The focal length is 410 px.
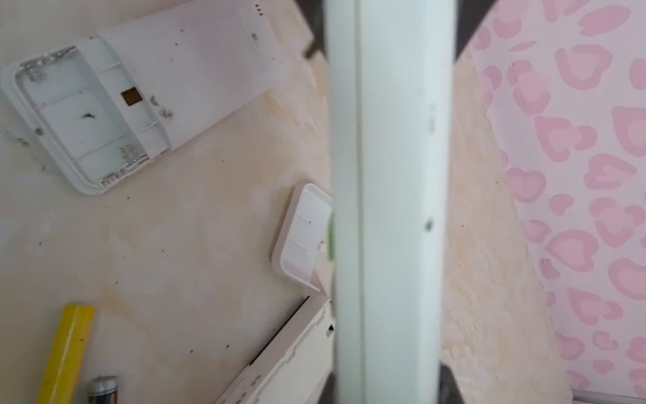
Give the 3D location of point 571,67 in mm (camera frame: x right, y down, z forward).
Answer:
(320, -161, 470)

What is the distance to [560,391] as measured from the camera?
0.627 m

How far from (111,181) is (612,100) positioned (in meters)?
0.545

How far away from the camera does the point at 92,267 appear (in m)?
0.186

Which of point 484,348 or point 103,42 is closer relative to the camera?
point 103,42

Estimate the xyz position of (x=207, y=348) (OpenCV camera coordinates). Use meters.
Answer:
(-0.053, 0.066, 0.218)

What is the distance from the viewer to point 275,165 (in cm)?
25.7

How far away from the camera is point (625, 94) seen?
45.0 cm

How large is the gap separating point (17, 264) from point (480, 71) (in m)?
0.535

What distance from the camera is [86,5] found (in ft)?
0.619

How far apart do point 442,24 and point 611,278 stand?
696 mm

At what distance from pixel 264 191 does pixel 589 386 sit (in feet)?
2.428

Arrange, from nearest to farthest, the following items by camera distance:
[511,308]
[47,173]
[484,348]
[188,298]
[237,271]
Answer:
[47,173] → [188,298] → [237,271] → [484,348] → [511,308]

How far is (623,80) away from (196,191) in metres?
0.507

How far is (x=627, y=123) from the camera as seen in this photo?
465 millimetres

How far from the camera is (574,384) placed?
71.1 cm

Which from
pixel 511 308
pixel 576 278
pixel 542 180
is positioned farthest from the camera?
pixel 576 278

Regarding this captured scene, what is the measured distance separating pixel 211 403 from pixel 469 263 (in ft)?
1.011

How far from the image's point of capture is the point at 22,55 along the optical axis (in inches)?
6.80

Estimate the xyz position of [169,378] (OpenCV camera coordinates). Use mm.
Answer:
(-66, 73, 205)

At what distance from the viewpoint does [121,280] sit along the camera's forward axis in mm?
193

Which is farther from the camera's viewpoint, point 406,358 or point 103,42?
point 103,42

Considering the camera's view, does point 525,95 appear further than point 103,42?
Yes
